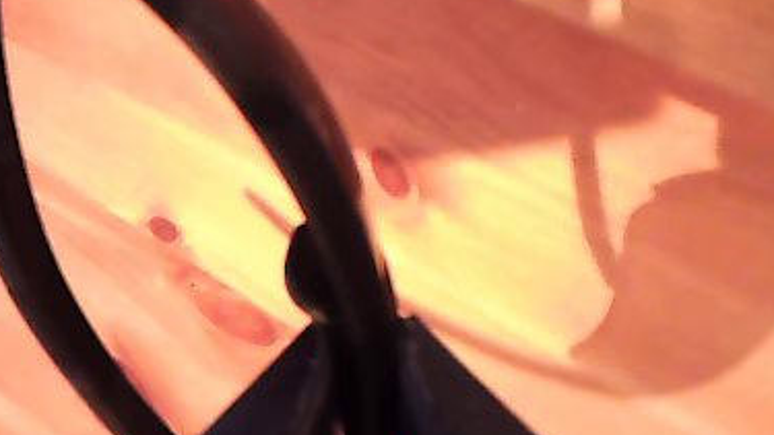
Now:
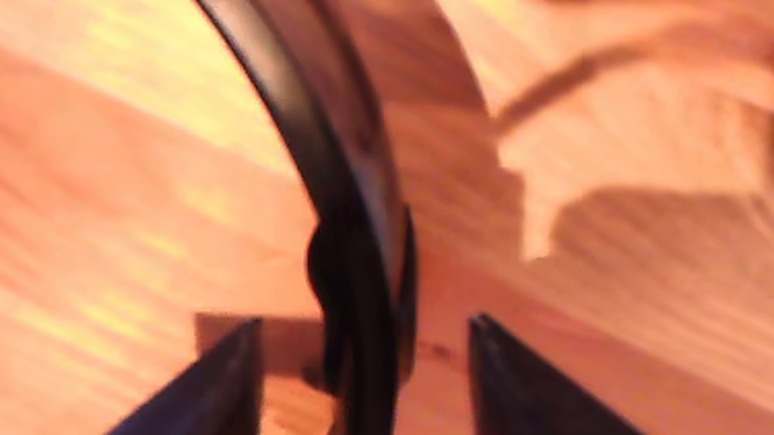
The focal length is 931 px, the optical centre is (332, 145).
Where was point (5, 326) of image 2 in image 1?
[476, 186]
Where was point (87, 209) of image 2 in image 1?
[541, 100]
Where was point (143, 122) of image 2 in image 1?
[587, 36]
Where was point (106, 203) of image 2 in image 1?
[556, 96]
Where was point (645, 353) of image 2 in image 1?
out of view
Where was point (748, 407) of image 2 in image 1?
out of view
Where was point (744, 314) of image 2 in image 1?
out of view
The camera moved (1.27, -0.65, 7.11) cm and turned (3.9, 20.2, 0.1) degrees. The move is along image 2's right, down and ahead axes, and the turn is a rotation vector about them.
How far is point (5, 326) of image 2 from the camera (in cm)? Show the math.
Match in image 1: (476, 186)
Lens distortion: small
With the camera's turn undone = (476, 186) rotated by (-3.9, -20.2, -0.1) degrees = (144, 251)
Disparity in x = 144 − 5 = 139 px
Pixels from centre = 144 − 332 = -188 px
Depth = (focal length × move right − pixels from centre × move ahead) ÷ disparity = (931 × 1.27 − (-188) × 7.11) ÷ 139 = (1182.37 − (-1336.68)) ÷ 139 = 2519.05 ÷ 139 = 18.1 cm
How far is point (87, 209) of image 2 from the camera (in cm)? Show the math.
Match in image 1: (541, 100)
Lens distortion: small
With the camera's turn undone = (541, 100) rotated by (-3.9, -20.2, -0.1) degrees = (208, 164)
Disparity in x = 208 − 87 = 121 px
Pixels from centre = 208 − 332 = -124 px
Depth = (focal length × move right − pixels from centre × move ahead) ÷ disparity = (931 × 1.27 − (-124) × 7.11) ÷ 121 = (1182.37 − (-881.64)) ÷ 121 = 2064.01 ÷ 121 = 17.1 cm
